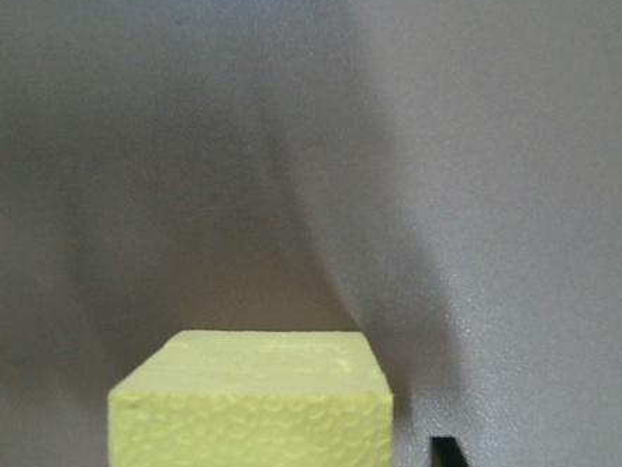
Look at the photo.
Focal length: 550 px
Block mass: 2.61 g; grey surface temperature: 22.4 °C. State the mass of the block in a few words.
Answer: 2.61 g
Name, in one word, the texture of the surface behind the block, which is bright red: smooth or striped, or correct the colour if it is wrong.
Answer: Grey
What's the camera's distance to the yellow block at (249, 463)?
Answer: I'd estimate 0.103 meters.
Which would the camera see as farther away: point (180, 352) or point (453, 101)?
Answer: Point (453, 101) sits farther back.
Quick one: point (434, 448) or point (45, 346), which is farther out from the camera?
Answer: Point (45, 346) is deeper.
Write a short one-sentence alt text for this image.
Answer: A textured yellow block on a shadowed grey surface.
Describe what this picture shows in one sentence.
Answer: A pale yellow block with a dimpled front face sits at the bottom of the view against a plain grey surface with soft shadows, with a small dark object at the bottom edge to its right.
